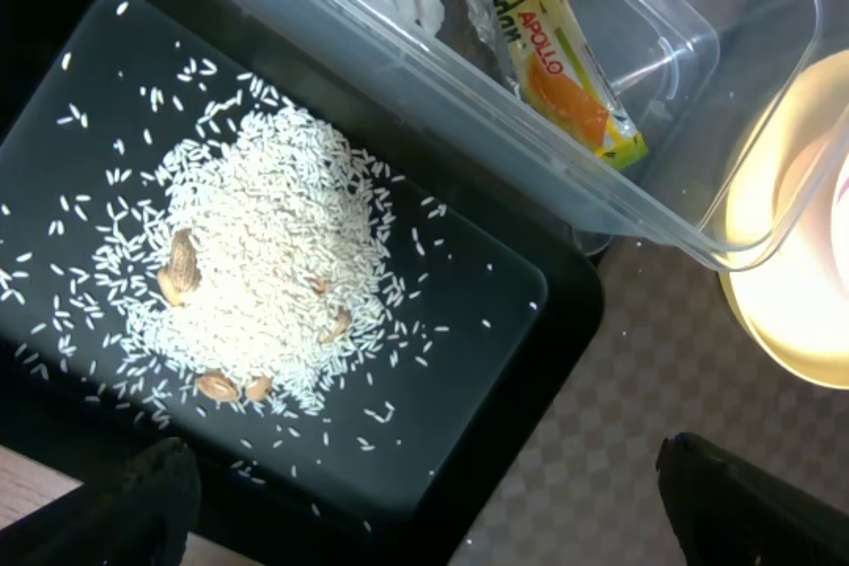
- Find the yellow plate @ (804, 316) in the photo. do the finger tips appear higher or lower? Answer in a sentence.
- In the photo, the finger tips appear lower than the yellow plate @ (804, 316).
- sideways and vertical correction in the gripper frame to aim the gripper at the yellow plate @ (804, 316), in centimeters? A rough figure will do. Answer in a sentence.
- The in-plane displacement from the gripper axis to the yellow plate @ (804, 316) amounts to 22cm to the right and 7cm down.
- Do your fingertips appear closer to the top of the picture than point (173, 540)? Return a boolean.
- True.
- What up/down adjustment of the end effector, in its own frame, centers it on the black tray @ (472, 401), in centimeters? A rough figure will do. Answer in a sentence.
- The up/down offset of the black tray @ (472, 401) from the tool axis, in the tool frame, is 10cm down.
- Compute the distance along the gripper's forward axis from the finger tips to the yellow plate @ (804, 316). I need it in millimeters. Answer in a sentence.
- To be level with the yellow plate @ (804, 316), the gripper must still advance 186mm.
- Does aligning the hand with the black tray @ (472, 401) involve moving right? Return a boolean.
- true
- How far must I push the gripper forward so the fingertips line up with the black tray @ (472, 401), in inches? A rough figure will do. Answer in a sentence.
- The approach-axis offset between the TCP and the black tray @ (472, 401) is 6in.
